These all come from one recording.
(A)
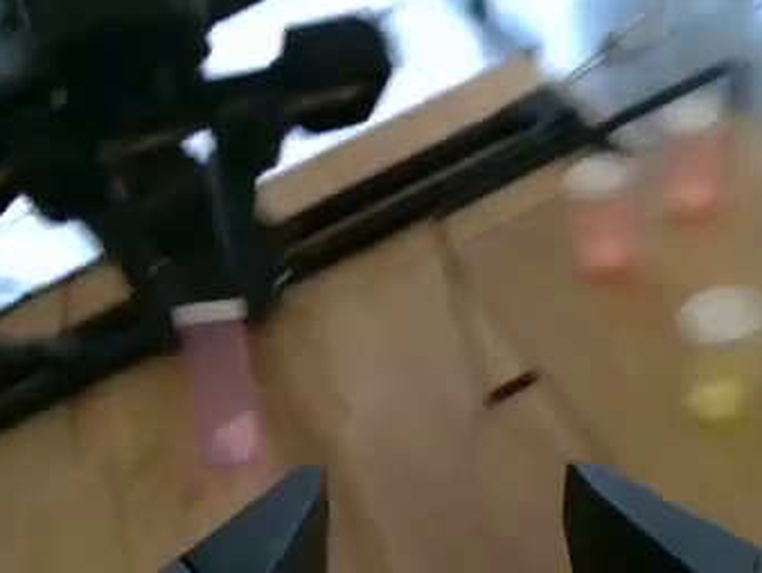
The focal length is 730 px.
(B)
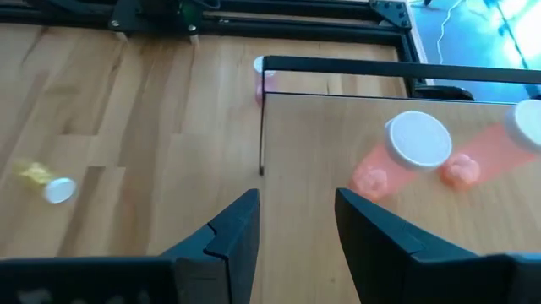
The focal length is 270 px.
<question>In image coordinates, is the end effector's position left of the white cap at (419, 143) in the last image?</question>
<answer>Yep</answer>
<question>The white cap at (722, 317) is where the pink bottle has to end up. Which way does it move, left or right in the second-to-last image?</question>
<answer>right</answer>
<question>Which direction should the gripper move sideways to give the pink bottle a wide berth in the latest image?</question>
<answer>left</answer>
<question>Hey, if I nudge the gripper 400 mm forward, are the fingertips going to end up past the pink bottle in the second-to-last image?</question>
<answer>Yep</answer>
